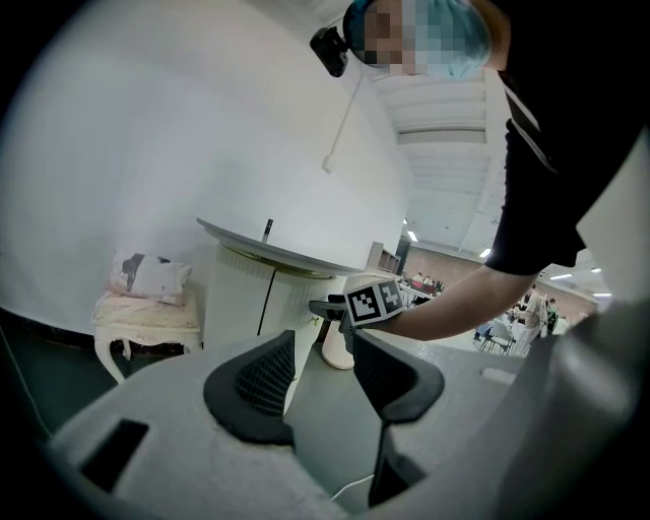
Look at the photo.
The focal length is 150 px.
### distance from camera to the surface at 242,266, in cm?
31.5 cm

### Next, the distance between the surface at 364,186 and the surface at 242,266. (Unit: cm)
135.5 cm

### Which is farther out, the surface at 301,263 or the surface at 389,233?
the surface at 389,233

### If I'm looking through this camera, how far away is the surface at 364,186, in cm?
134.3 cm

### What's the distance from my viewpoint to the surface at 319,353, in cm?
106.6 cm

